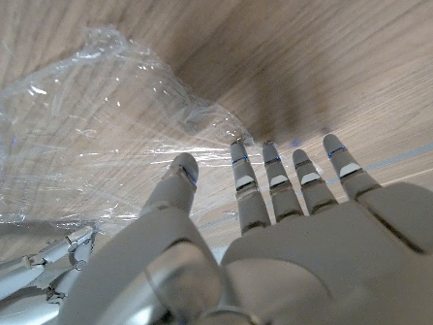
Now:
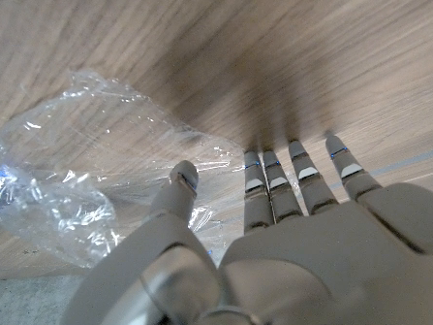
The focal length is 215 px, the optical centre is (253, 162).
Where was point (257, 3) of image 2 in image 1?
out of view
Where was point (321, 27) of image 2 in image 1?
out of view
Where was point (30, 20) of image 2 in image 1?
out of view
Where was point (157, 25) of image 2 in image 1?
out of view
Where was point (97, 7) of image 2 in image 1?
out of view
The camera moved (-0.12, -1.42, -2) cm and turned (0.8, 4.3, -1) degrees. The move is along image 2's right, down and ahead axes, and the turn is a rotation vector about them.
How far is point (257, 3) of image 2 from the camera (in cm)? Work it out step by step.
Same point in image 1: out of view, so can't triangulate
Depth ≈ 9.3 cm
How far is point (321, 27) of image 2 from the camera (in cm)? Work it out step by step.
Same point in image 1: out of view, so can't triangulate
Depth ≈ 10.6 cm
